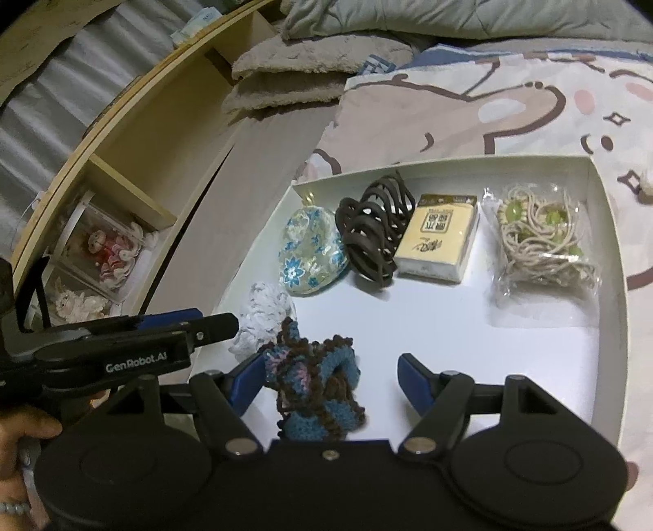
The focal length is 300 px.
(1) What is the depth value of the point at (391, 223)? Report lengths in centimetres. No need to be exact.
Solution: 24
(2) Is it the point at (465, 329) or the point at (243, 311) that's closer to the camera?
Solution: point at (465, 329)
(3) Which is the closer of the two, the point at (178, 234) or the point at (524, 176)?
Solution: point at (524, 176)
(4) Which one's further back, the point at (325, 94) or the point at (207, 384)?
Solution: point at (325, 94)
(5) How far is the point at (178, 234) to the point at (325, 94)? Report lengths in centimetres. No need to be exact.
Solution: 44
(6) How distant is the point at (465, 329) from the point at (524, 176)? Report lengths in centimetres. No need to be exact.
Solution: 14
